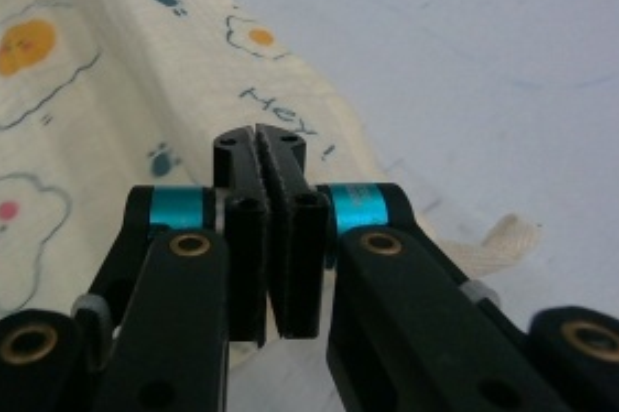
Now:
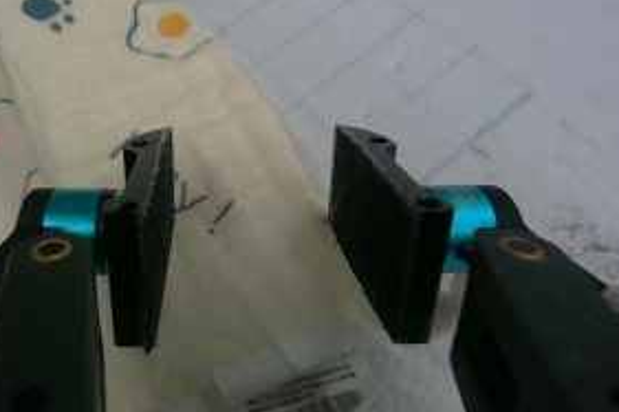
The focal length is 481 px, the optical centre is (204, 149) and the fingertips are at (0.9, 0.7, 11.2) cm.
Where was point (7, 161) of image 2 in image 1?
[25, 228]
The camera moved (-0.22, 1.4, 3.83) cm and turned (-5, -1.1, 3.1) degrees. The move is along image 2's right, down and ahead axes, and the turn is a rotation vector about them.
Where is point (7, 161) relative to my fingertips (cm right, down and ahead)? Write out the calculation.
Match in image 1: (25, 228)
Lens distortion: small
Corrected for the turn = (25, 228) rotated by (5, 1.1, -3.1) degrees = (41, 194)
Shift in x = 41 - 7 = 34 px
Pixels from centre = 41 - 204 = -163 px
Depth = (focal length * move right - pixels from centre * move ahead) / shift = (481 * (-0.22) - (-163) * 3.83) / 34 = (-105.82 - (-624.29)) / 34 = 518.47 / 34 = 15.2 cm
Right of the camera = (x - centre x) * depth / focal length = (7 - 204) * 15.2 / 481 = -6.2 cm
Down from the camera = (y - centre y) * depth / focal length = (161 - 149) * 15.2 / 481 = 0.4 cm
Offset = (right, down, depth) - fingertips = (-6.2, 0.4, 15.2) - (0.9, 0.7, 11.2) = (-7.1, -0.3, 4.0) cm
Would closing now pinch that exact spot? no
